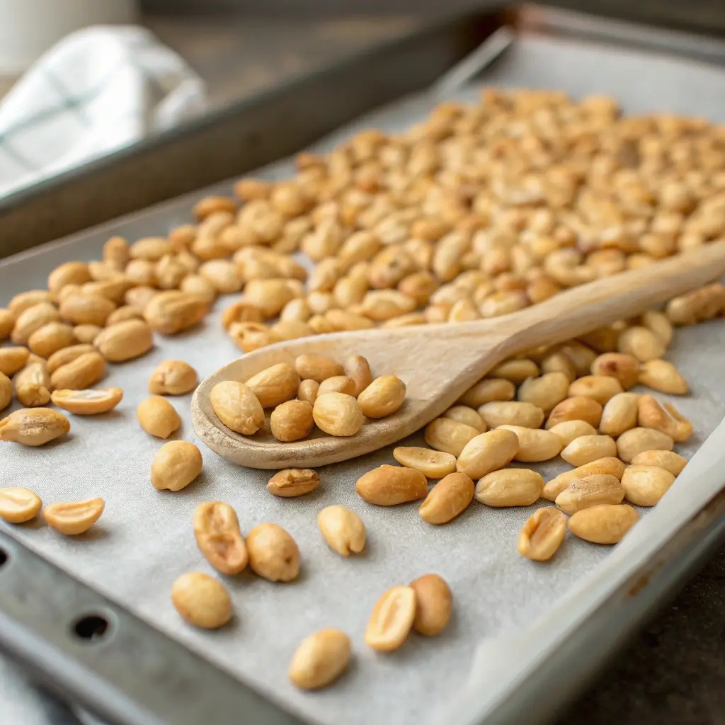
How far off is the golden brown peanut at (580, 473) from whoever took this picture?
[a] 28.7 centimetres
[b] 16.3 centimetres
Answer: a
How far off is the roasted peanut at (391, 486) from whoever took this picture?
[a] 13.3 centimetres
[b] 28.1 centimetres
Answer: b
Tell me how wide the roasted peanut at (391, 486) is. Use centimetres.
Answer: 0.8 centimetres
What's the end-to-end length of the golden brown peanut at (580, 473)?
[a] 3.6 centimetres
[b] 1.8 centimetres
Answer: b
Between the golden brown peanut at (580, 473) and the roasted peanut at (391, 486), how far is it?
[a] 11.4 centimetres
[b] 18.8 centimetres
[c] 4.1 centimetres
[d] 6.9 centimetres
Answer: c
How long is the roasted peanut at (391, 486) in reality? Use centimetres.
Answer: 1.5 centimetres
